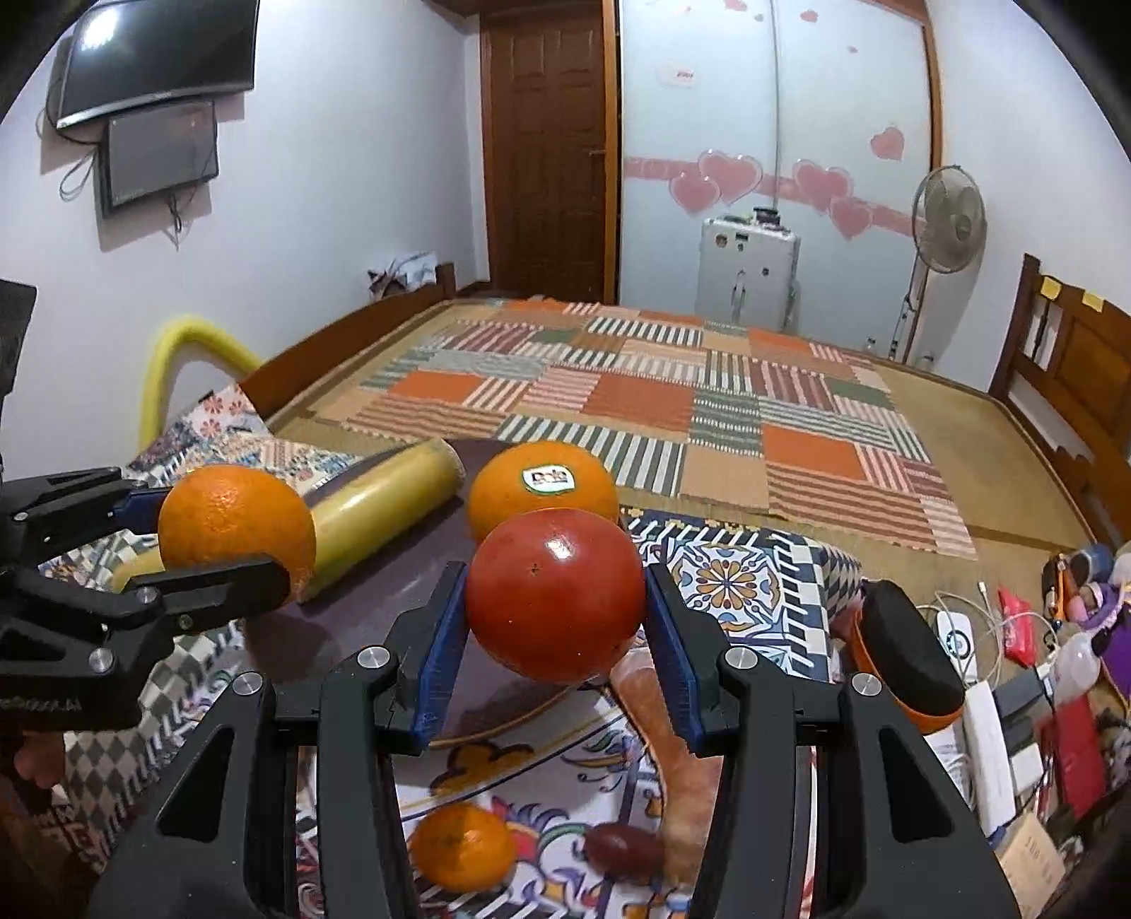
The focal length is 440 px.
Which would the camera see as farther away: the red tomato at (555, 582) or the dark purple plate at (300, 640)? dark purple plate
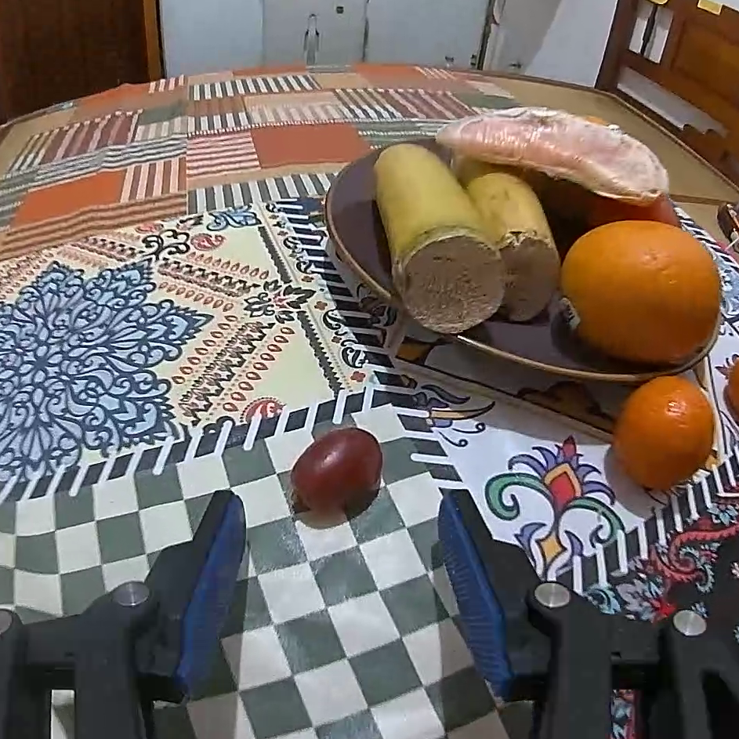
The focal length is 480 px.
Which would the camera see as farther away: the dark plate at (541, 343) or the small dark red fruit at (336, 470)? dark plate
